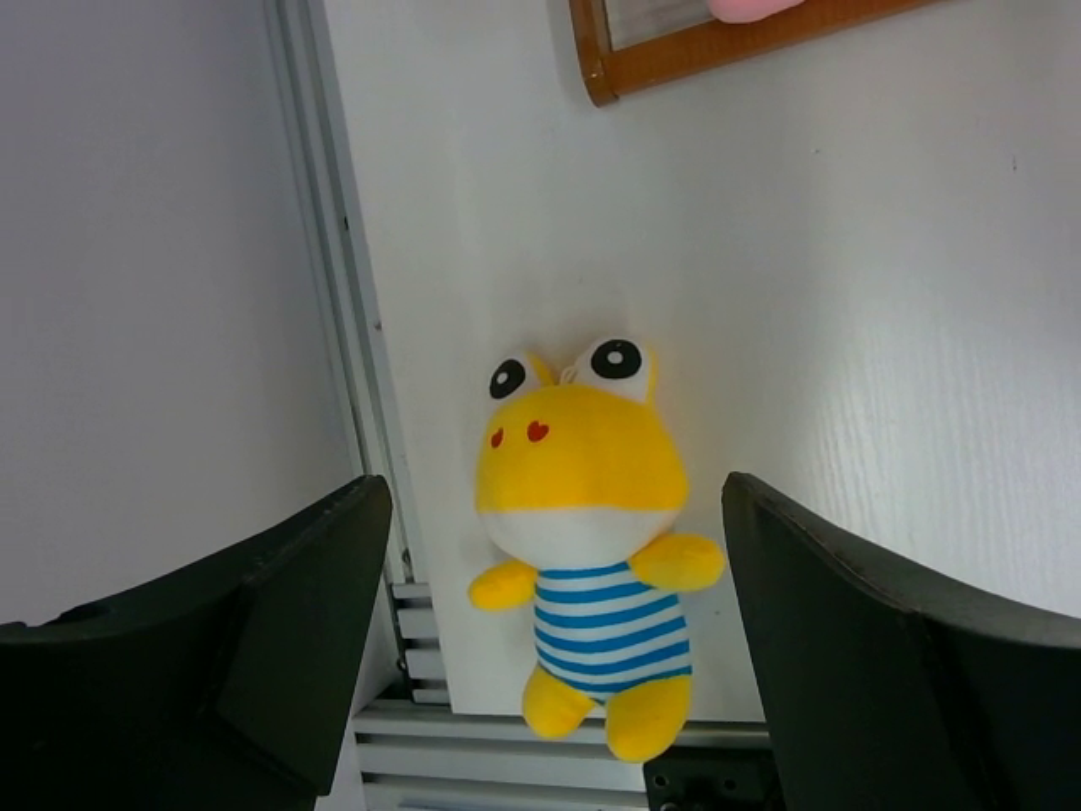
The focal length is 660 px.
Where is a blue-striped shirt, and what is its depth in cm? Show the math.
Position in the image: (610, 629)
Edge pixels: (535, 639), (685, 626)
Span in pixels = sqrt((685 - 535)**2 + (639 - 626)**2) = 151 px
Physical span ~ 7.7 cm
Depth = focal length * physical span / span in pixels = 660 * 7.7 / 151 = 33.7 cm
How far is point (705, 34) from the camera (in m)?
0.315
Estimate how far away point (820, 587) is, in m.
0.092
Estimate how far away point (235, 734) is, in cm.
7.9
